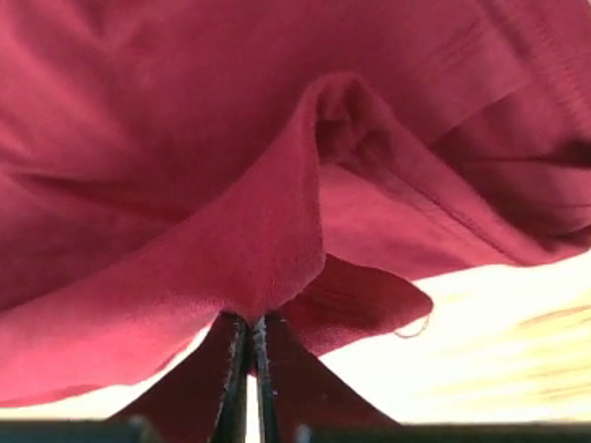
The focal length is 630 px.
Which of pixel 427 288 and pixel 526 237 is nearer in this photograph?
pixel 526 237

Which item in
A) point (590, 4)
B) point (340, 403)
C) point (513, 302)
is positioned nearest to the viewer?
point (340, 403)

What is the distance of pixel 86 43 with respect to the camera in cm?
22.0

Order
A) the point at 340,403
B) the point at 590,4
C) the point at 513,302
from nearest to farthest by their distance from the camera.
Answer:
the point at 340,403, the point at 590,4, the point at 513,302

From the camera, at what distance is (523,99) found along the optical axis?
0.733ft

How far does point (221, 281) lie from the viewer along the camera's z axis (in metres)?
0.151

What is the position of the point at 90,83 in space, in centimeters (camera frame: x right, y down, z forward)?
(-7.7, -5.2, 23.2)

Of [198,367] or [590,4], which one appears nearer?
[198,367]

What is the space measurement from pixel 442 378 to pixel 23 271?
0.720 ft

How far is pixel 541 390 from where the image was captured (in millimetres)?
315

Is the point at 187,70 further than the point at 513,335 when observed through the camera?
No

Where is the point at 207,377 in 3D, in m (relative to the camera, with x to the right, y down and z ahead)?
(-0.013, 0.023, 0.092)

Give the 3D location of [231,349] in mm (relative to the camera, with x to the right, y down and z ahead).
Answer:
(-11, 21, 105)

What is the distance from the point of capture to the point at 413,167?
222 mm

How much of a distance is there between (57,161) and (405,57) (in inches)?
5.79

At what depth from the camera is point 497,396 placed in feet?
1.057

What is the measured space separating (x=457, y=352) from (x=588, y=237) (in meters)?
0.090

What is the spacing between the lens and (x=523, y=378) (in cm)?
31.2

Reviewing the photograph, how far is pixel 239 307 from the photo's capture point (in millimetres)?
133

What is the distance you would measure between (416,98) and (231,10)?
7.2 cm

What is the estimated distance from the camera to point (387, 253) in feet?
0.851

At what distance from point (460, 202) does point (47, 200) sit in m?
0.179

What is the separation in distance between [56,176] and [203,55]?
94mm
